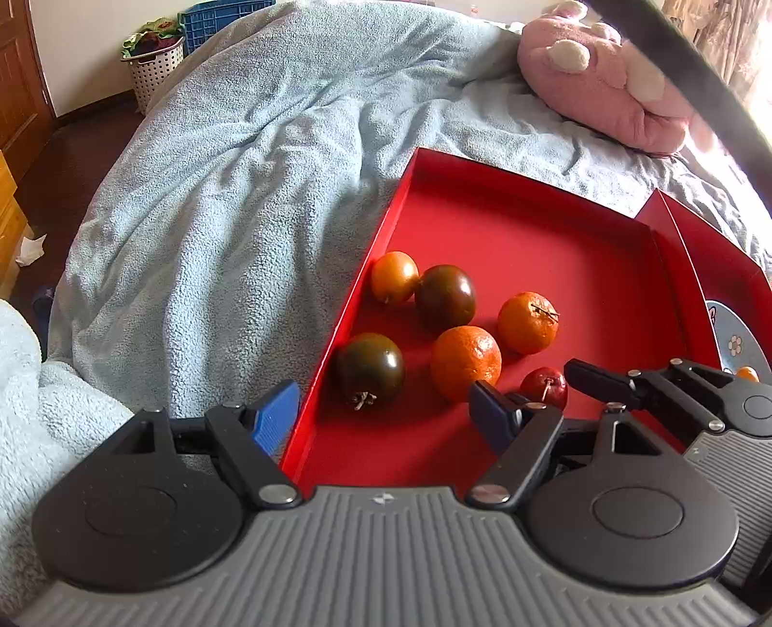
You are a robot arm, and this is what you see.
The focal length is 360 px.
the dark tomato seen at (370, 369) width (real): 3.4 centimeters
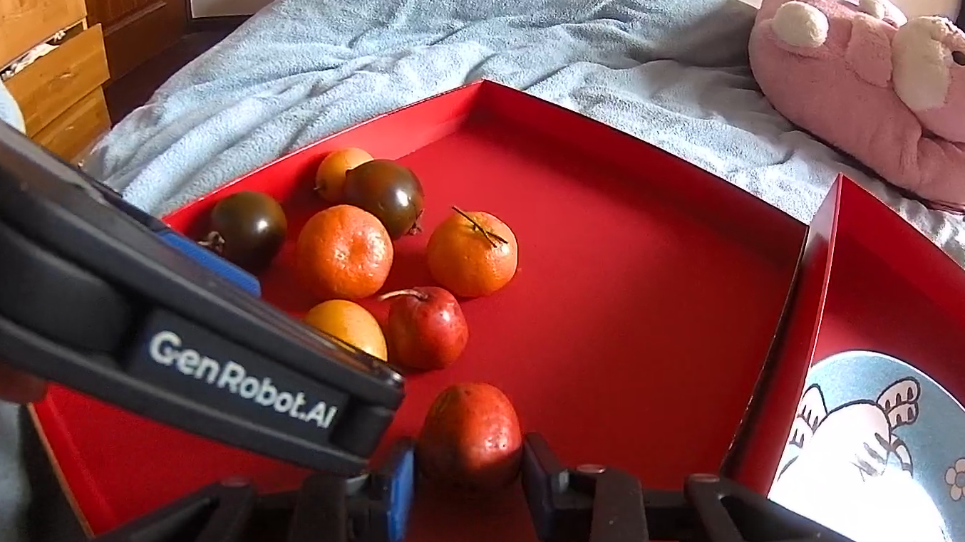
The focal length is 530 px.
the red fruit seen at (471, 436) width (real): 2.7 centimeters
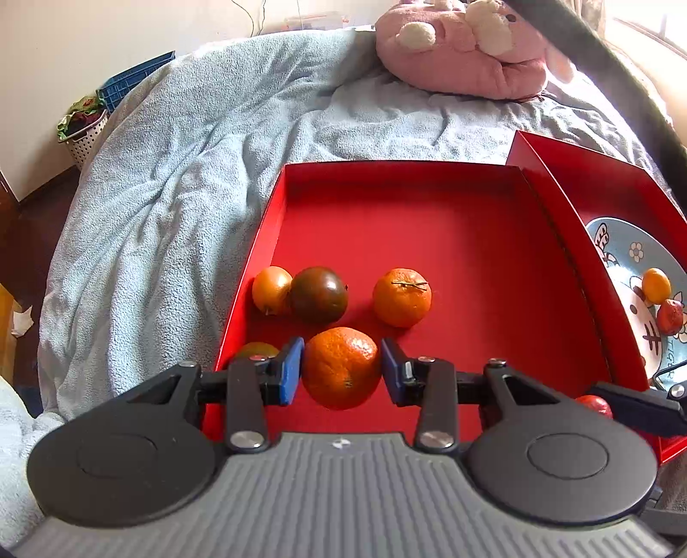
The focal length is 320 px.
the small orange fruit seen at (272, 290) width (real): 2.7 centimeters
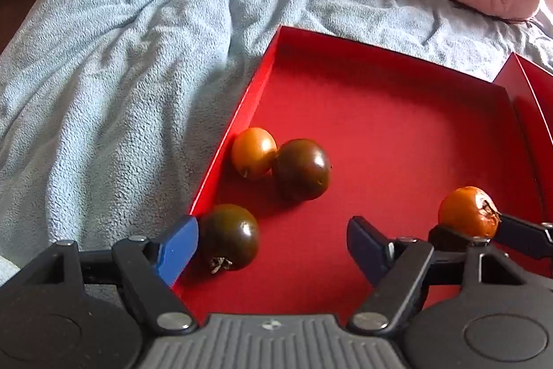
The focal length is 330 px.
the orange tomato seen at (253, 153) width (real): 2.9 centimeters
